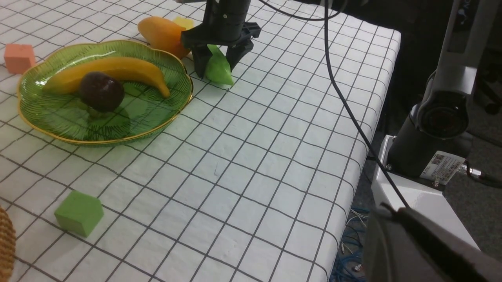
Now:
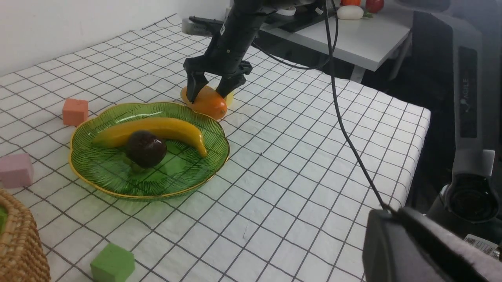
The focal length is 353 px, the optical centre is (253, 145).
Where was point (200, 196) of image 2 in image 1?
[166, 137]
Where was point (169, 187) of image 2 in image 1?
[132, 131]
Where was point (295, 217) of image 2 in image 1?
[267, 150]
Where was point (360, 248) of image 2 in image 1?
[332, 174]
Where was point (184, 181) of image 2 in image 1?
[148, 123]
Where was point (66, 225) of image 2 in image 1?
[26, 178]
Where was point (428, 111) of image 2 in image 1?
[398, 33]
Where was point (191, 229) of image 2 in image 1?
[160, 170]
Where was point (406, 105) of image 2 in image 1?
[376, 28]
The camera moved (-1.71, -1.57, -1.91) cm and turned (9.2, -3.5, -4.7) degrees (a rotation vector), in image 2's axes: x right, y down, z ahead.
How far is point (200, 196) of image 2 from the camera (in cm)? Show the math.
Same point in image 1: (166, 137)
Lens distortion: small
Corrected for the turn = (166, 137) rotated by (-9.2, 3.5, 4.7) degrees = (187, 187)
Parallax in x = 187 - 200 = -13 px
Pixels from centre = 187 - 253 = -66 px
Depth = (focal length * move right - pixels from centre * move ahead) / parallax = (353 * (-1.71) - (-66) * (-1.91)) / (-13) = (-603.63 - 126.06) / (-13) = -729.69 / (-13) = 56.1 cm
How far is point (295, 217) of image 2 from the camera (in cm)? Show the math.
Same point in image 1: (267, 150)
Lens distortion: small
Corrected for the turn = (267, 150) rotated by (-9.2, 3.5, 4.7) degrees = (286, 209)
Parallax in x = 286 - 295 = -9 px, too small to triangulate
Depth ~ 56.5 cm
